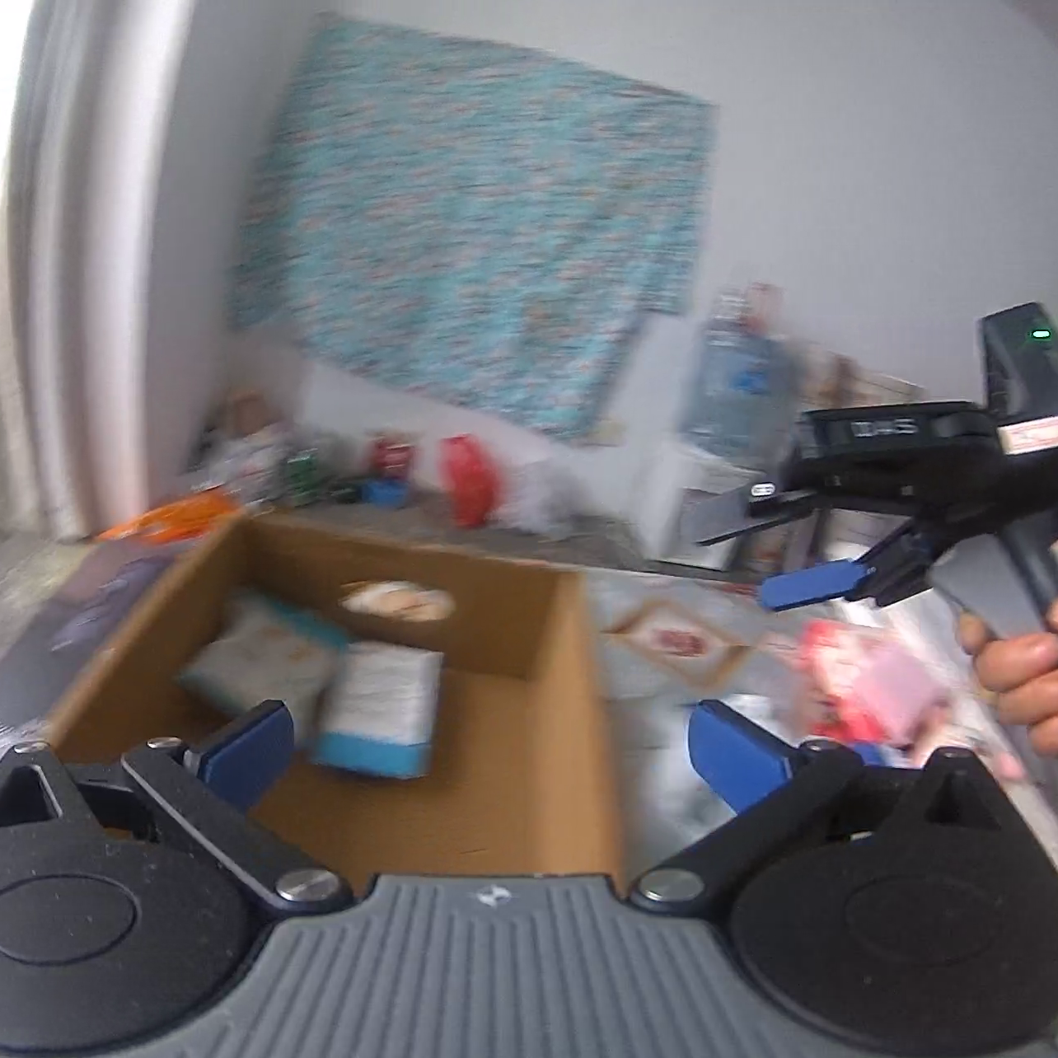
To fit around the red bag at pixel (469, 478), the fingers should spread 0.6 feet.
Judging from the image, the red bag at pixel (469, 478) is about 0.9 feet long.
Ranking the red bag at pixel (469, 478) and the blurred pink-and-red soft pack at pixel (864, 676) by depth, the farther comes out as the red bag.
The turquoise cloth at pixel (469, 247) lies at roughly 5.4 feet from the camera.
